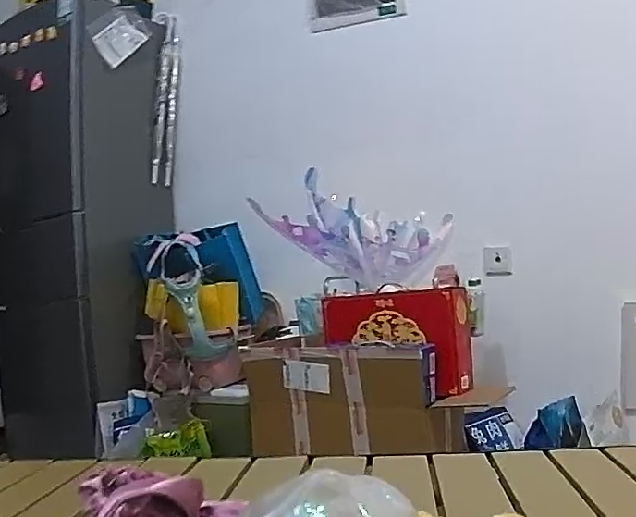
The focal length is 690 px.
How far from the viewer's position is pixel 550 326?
202.6 centimetres

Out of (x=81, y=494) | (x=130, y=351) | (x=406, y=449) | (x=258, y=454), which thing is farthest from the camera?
(x=130, y=351)

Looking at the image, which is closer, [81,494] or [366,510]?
[366,510]

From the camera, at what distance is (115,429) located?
6.951ft

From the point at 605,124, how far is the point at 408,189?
0.675 metres

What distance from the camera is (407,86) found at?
89.34 inches

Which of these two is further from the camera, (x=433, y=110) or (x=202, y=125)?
(x=202, y=125)

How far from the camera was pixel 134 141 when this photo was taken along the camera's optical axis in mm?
2499

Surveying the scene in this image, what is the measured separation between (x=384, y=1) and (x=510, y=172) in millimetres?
761

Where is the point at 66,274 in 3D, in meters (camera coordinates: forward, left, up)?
(2.229, 0.849, -0.027)

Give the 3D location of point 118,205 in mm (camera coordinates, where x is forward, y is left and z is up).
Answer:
(2397, 706, 207)

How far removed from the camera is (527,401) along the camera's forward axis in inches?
80.18

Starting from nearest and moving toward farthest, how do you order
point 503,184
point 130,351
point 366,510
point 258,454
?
point 366,510 < point 258,454 < point 503,184 < point 130,351

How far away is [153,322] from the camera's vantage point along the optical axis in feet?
7.503

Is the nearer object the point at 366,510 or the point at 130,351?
the point at 366,510

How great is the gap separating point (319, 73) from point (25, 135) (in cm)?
107.0

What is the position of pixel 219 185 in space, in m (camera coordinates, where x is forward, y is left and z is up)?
(2.593, 0.369, 0.284)

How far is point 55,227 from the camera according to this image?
88.64 inches

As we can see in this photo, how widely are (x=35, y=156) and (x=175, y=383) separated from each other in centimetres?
95.9

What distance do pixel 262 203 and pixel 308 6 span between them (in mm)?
765

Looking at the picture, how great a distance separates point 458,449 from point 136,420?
104.6 centimetres

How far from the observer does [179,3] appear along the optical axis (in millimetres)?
2705

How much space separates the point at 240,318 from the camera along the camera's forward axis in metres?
2.329
